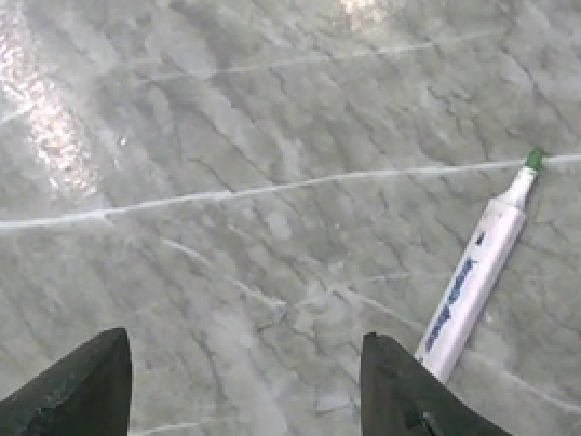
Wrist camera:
- How far is the spot at pixel (78,158) from where the picture was taken?
A: 28.5 cm
B: 53.7 cm
C: 191.5 cm
D: 101.4 cm
- A
- How far is the spot at pixel (284,74) from where the picture was taken?
A: 45.2 cm
B: 118.5 cm
C: 73.2 cm
D: 27.9 cm
- D
- How far is the spot at pixel (106,216) from where the picture was taken?
A: 15.3 cm
B: 8.2 cm
C: 28.4 cm
D: 4.4 cm
- C
- How far is the spot at pixel (523,18) from where the picture was taken?
A: 12.5 cm
B: 27.3 cm
- B
- How far is the spot at pixel (35,178) from where the picture was taken?
A: 28.6 cm
B: 120.0 cm
C: 58.6 cm
D: 245.8 cm
- A
- How far is the spot at pixel (128,184) from where the picture was taken?
A: 17.1 cm
B: 28.4 cm
C: 78.2 cm
D: 47.1 cm
- B
- what depth is the spot at pixel (50,9) at
A: 28.4 cm
B: 13.6 cm
- A
